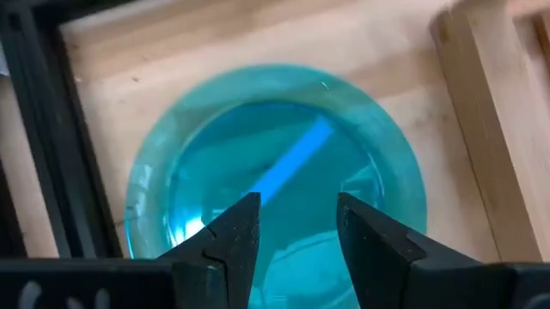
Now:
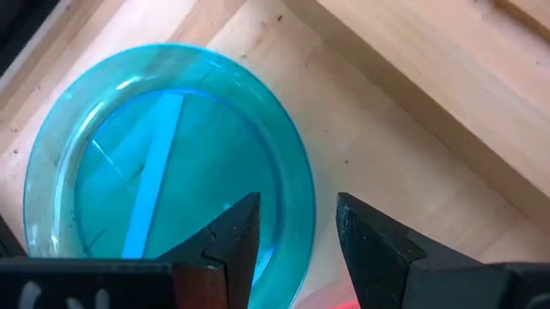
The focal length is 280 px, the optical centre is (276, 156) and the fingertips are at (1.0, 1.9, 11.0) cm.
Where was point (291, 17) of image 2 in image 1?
[453, 121]
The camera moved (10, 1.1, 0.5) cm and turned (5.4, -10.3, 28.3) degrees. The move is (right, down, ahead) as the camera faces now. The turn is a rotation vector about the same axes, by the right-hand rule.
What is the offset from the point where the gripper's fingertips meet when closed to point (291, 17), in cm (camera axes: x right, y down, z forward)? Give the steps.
Same point in image 1: (453, 121)
Lens distortion: small
Without the rotation = (453, 121) rotated by (-5.4, 10.3, -28.3) degrees = (488, 42)
Disparity in x = 488 − 291 = 197 px
Pixels from centre = 488 − 276 = 212 px
Depth = (focal length × move right − pixels from centre × move ahead) ÷ disparity = (280 × 10 − 212 × 0.5) ÷ 197 = (2800 − 106) ÷ 197 = 2694 ÷ 197 = 13.7 cm
Right of the camera = (x − centre x) × depth ÷ focal length = (291 − 276) × 13.7 ÷ 280 = 0.7 cm
Down from the camera = (y − centre y) × depth ÷ focal length = (17 − 156) × 13.7 ÷ 280 = -6.8 cm
From the fingertips = (right, down, depth) − fingertips = (0.7, -6.8, 13.7) − (1.0, 1.9, 11.0) = (-0.3, -8.7, 2.7) cm
Between the fingers? no
